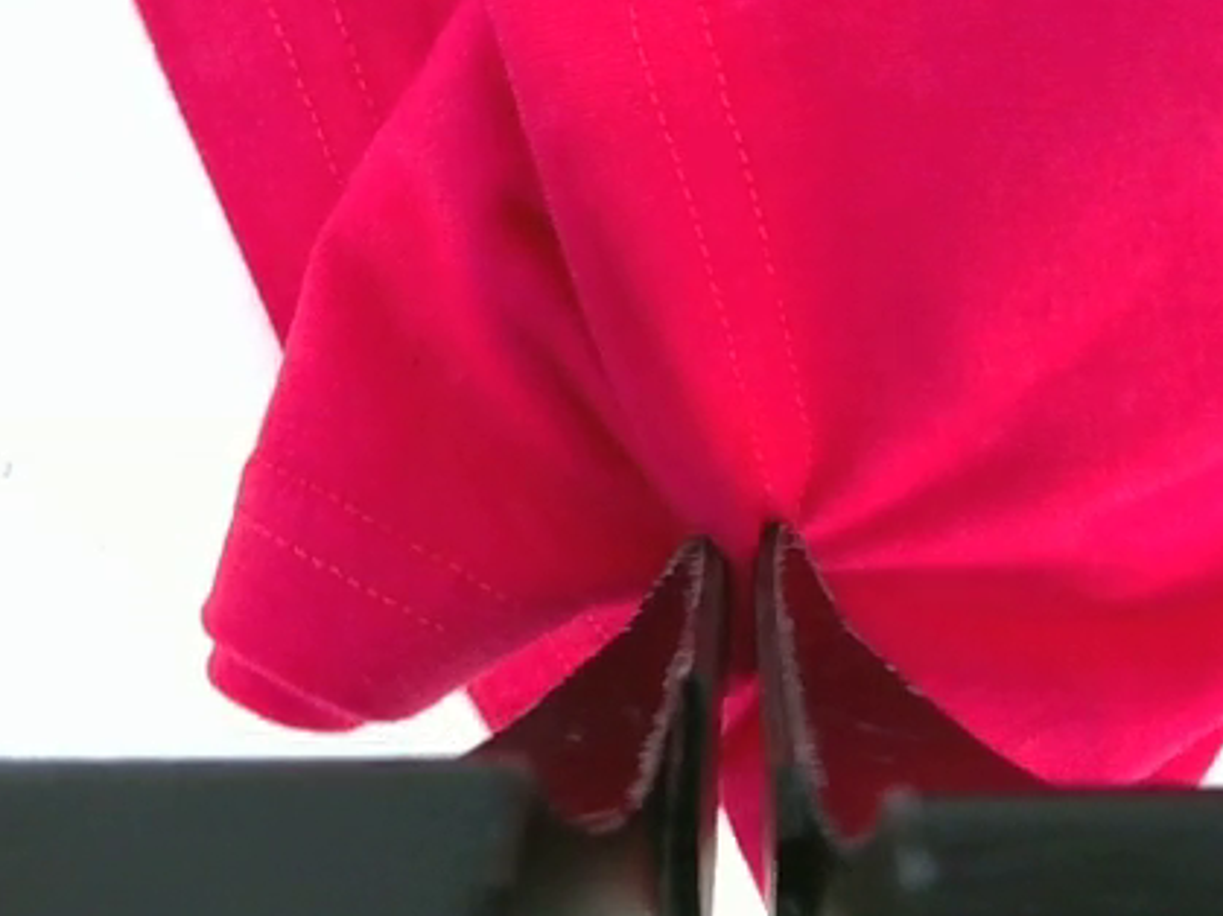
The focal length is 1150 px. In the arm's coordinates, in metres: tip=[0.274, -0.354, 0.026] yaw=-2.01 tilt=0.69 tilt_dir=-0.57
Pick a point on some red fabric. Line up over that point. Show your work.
Red fabric: pixel (1075, 161)
Where the gripper would land: (738, 565)
Gap right in the image ~ 0.039 m
Gap up in the image ~ 0.051 m
Image right, in the arm's axes = (cos(yaw), sin(yaw)) = (cos(-2.01), sin(-2.01)) = (-0.425, -0.905)
Image up, in the arm's axes = (-sin(yaw), cos(yaw)) = (0.905, -0.425)
Move = gap right * image right + gap up * image up = 0.039 * (-0.425, -0.905) + 0.051 * (0.905, -0.425) = (0.030, -0.057) m
Target = tip + move = (0.274, -0.354) + (0.030, -0.057) = (0.304, -0.411) m
Distance to move = sqrt(0.030**2 + (-0.057)**2) = 0.064 m
Lined up before moving (within 0.02 m)? 0.064 >= 0.02, so no
